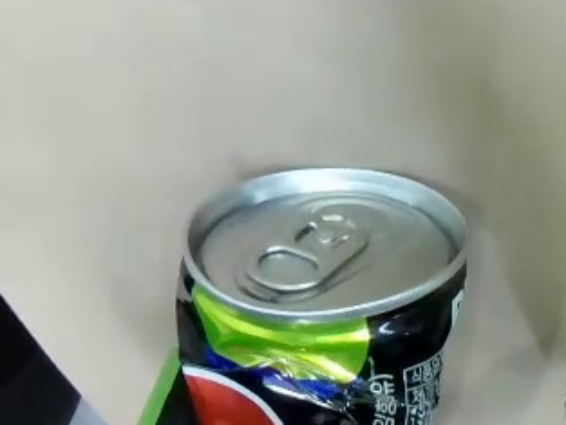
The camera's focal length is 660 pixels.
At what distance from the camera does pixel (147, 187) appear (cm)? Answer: ~15.4 centimetres.
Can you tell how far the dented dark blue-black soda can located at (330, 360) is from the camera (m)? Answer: ~0.110 metres.
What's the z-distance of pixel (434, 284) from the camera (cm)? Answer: ~10.9 centimetres.
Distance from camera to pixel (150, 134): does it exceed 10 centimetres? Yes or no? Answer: Yes.
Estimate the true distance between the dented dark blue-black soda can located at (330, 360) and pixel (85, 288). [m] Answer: ~0.092 metres.
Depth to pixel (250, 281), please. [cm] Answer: ~11.7 centimetres.
